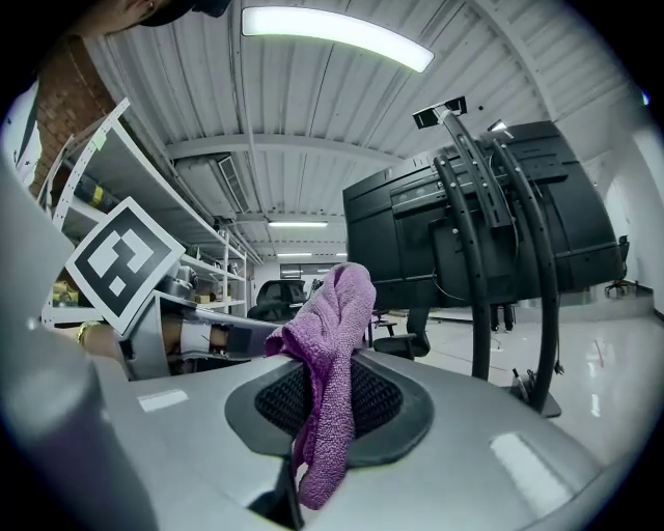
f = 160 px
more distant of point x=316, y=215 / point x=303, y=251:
point x=303, y=251
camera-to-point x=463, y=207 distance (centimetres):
36
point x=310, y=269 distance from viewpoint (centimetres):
425
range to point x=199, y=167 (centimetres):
132
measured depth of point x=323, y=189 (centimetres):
263
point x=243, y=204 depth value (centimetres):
237
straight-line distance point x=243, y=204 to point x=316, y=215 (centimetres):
163
